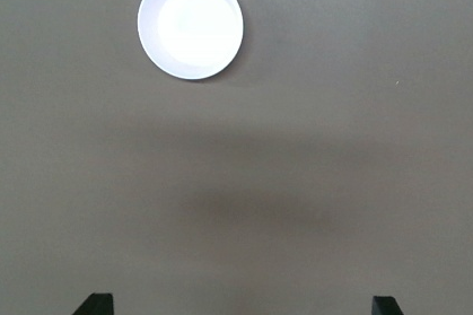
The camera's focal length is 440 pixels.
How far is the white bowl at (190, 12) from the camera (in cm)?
51.2
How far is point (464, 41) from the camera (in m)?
0.533
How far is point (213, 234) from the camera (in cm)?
59.7
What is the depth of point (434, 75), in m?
0.543
